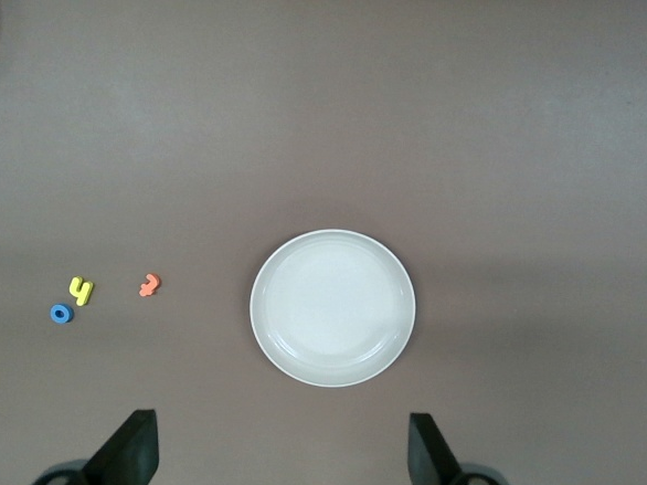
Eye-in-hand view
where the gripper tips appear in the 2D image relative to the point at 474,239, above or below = below
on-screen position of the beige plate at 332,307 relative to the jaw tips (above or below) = above
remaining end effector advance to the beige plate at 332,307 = 36.8 centimetres
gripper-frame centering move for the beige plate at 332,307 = right by 3.6 centimetres / down by 3.4 centimetres
